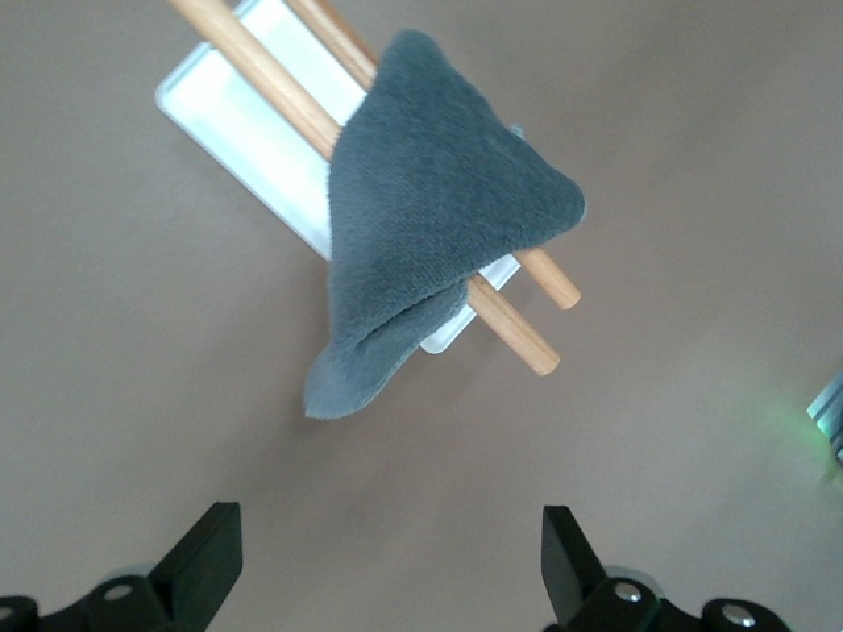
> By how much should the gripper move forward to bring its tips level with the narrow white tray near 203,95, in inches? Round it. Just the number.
6
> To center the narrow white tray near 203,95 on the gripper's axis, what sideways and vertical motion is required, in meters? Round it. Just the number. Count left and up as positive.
[+0.12, +0.18]
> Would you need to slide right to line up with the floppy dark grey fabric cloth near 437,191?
Yep.
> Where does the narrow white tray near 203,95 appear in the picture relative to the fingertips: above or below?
Above.
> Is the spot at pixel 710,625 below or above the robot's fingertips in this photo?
Below.
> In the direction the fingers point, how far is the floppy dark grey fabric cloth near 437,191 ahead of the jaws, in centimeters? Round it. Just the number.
4
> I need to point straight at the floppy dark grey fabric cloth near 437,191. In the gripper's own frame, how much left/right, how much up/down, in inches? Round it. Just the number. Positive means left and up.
[-1, +4]
